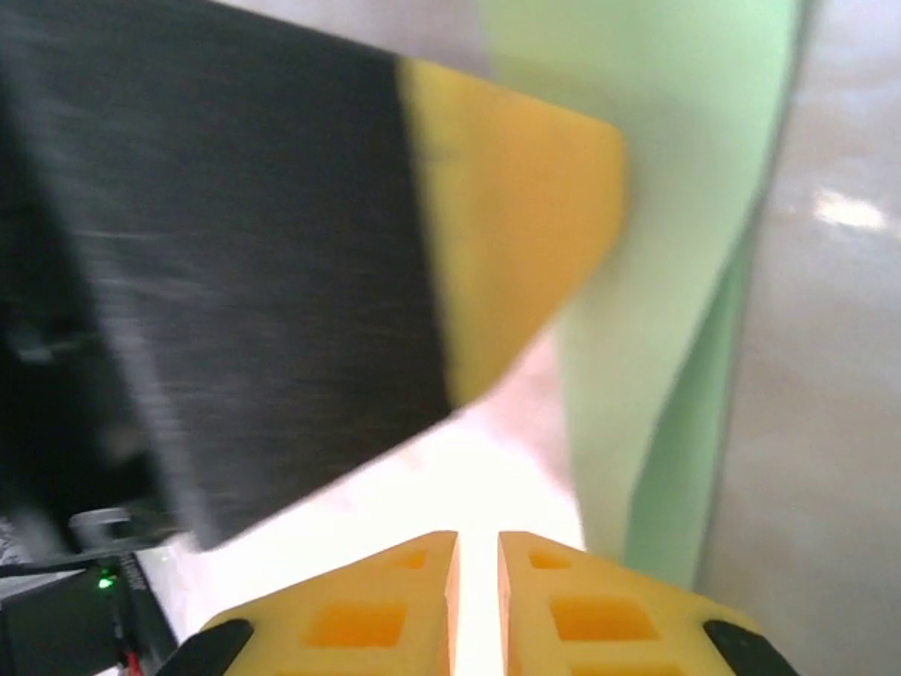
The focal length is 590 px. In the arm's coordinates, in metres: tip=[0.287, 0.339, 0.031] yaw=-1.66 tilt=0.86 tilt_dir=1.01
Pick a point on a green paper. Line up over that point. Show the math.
Green paper: pixel (679, 58)
Where the gripper would land: (558, 522)
Offset right in the image ≈ 0.022 m
Offset up in the image ≈ 0.075 m
Image right, in the arm's axes = (cos(yaw), sin(yaw)) = (cos(-1.66), sin(-1.66)) = (-0.089, -0.996)
Image up, in the arm's axes = (-sin(yaw), cos(yaw)) = (0.996, -0.089)
Move = offset right × image right + offset up × image up = 0.022 × (-0.089, -0.996) + 0.075 × (0.996, -0.089) = (0.073, -0.029) m
New position = tip + move = (0.287, 0.339) + (0.073, -0.029) = (0.360, 0.310) m
Distance to move = √(0.073² + (-0.029)²) = 0.079 m
Lined up before moving (within 0.02 m)? 0.079 ≥ 0.02, so no
